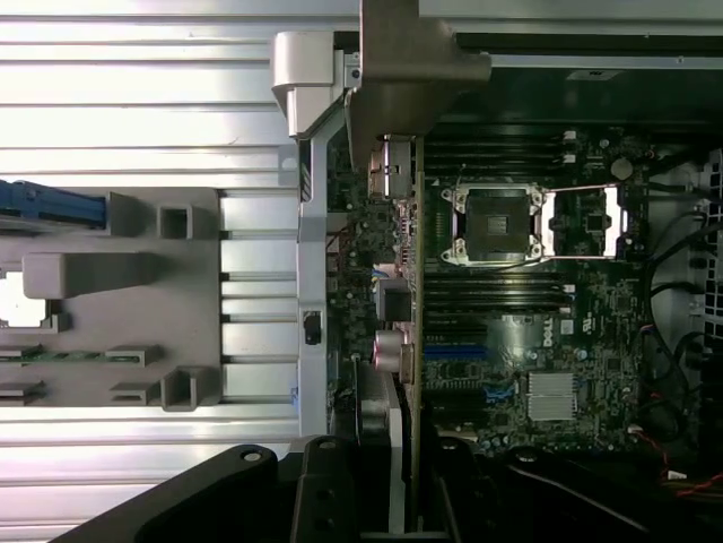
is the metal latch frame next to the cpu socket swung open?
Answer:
yes, it's open
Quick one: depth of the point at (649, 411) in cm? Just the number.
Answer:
41.5
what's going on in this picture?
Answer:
a gripper is holding a circuit board over an open computer case, with a gray tray of parts sitting on a ridged metallic surface to the left.
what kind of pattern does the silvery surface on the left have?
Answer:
straight parallel ridges
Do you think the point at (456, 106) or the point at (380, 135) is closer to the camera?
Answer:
point at (380, 135)
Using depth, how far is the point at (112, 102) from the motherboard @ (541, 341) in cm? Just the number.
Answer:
45.8
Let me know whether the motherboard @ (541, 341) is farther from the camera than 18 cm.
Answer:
Yep.
